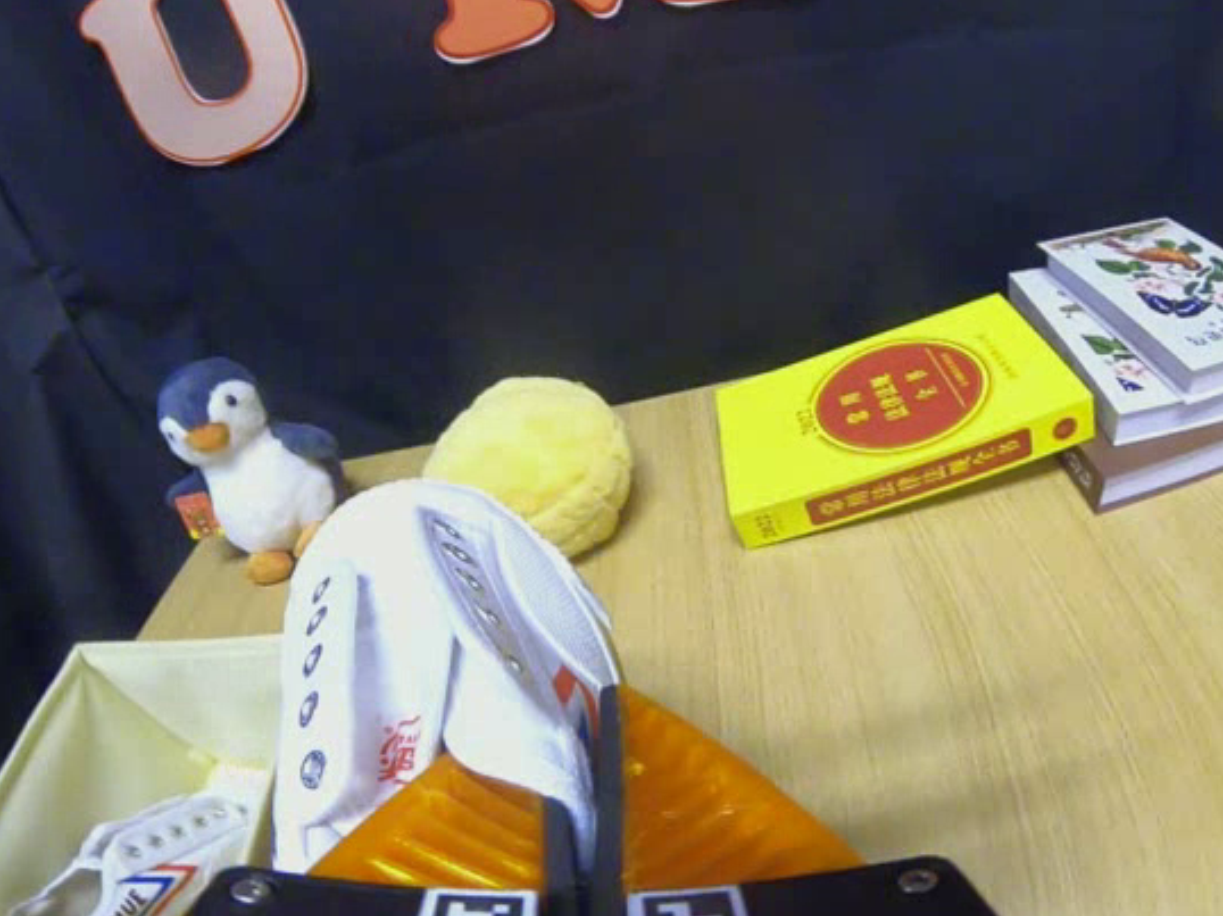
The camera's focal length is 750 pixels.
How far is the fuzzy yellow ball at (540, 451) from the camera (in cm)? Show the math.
Real size ~ 13.6 cm
Edges: (468, 410), (628, 501)
Apparent size = sqrt((628 - 468)**2 + (501 - 410)**2) = 184 px
Depth = focal length * real size / apparent size = 750 * 13.6 / 184 = 55.4 cm
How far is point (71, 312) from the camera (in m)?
0.852
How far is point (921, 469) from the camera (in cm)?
44.7
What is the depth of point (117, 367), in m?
0.899
